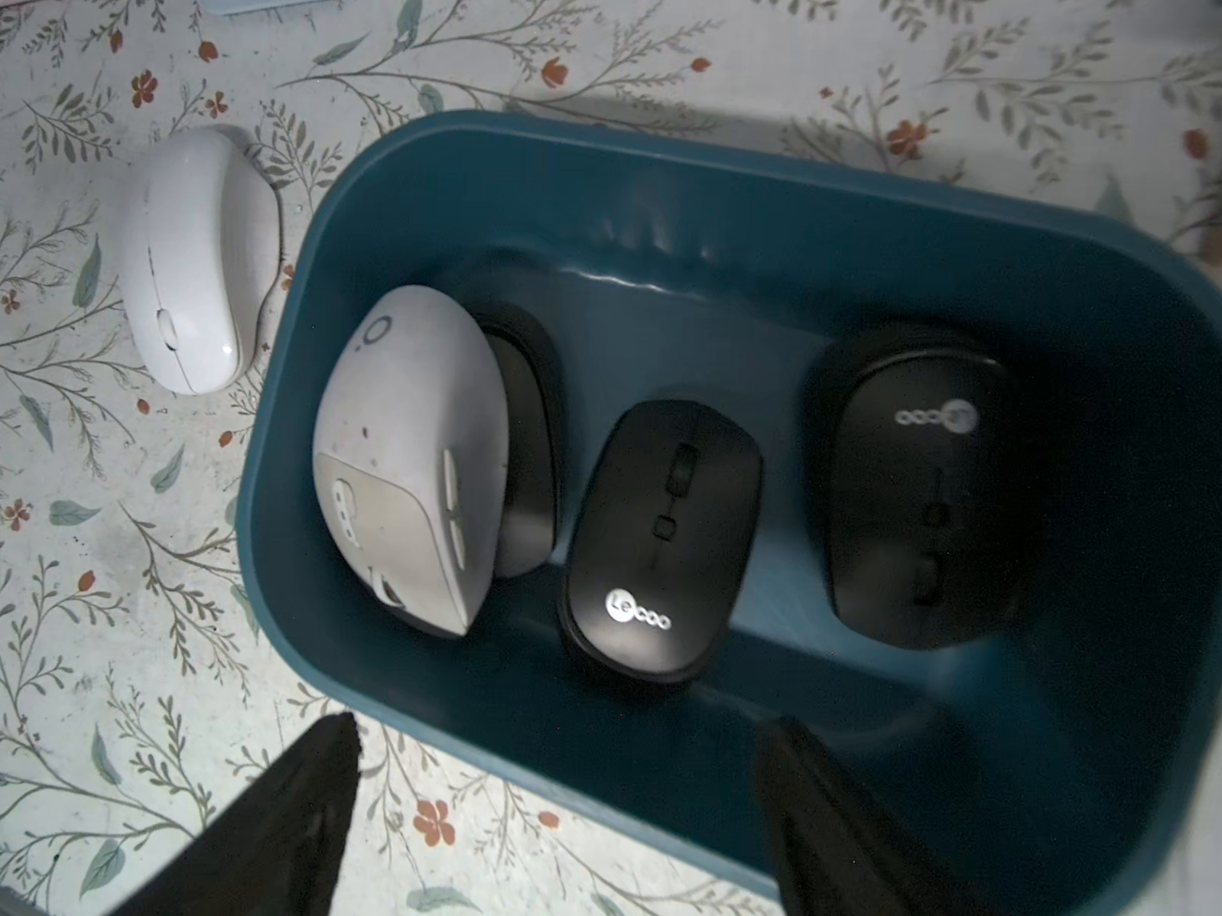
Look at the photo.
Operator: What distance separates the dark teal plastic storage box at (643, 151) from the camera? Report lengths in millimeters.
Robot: The camera is 134 mm from the dark teal plastic storage box at (643, 151).
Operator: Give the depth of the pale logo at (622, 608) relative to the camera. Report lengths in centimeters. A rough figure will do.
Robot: 16 cm or so.
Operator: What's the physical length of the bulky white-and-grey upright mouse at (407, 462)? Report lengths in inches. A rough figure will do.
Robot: close to 4 in
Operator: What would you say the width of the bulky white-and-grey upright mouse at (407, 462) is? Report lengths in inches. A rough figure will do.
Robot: It measures about 2 in.
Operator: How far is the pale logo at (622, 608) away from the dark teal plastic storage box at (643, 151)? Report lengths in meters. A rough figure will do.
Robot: Estimated: 0.12 m.
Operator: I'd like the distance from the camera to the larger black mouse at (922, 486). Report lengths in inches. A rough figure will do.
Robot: About 6 in.
